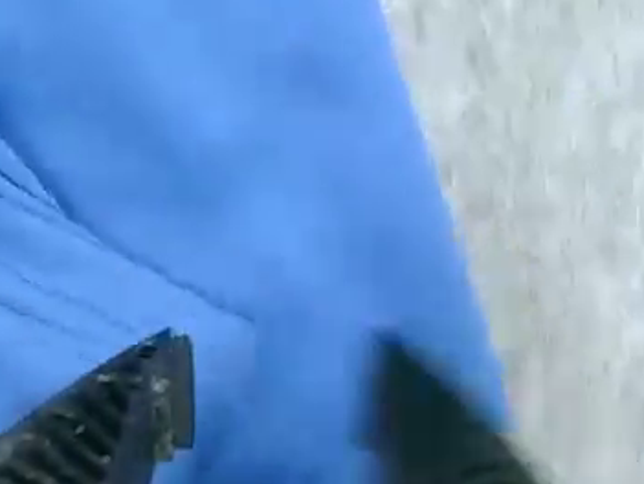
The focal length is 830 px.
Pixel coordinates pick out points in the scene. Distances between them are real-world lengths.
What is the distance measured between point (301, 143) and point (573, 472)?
12.7cm

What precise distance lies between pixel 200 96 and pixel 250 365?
63 millimetres

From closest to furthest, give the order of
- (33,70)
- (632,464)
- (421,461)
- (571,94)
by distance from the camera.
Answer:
1. (421,461)
2. (33,70)
3. (571,94)
4. (632,464)

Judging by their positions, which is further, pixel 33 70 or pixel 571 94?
pixel 571 94

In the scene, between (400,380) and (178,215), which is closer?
(400,380)

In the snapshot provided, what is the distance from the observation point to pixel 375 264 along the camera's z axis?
0.195m

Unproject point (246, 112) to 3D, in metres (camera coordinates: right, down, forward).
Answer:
(-0.016, -0.028, 0.178)

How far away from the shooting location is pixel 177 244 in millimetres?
182

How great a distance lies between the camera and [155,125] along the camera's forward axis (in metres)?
0.173

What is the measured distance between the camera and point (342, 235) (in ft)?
0.628

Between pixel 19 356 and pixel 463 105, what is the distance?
116 millimetres

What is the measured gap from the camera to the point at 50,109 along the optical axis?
0.167 metres

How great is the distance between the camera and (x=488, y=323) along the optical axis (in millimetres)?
217

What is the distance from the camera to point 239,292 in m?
0.189

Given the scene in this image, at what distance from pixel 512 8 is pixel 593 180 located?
0.161ft

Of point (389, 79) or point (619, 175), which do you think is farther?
point (619, 175)

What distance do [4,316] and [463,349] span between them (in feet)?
0.352

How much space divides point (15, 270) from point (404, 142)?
8.9 cm

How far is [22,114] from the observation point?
0.166 m

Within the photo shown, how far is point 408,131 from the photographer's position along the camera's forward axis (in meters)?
0.189

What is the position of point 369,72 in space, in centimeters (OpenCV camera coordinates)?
(1.0, -3.7, 18.3)

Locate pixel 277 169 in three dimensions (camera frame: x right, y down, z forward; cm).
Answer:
(-1.0, -1.6, 18.3)

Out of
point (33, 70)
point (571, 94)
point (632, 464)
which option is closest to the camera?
point (33, 70)
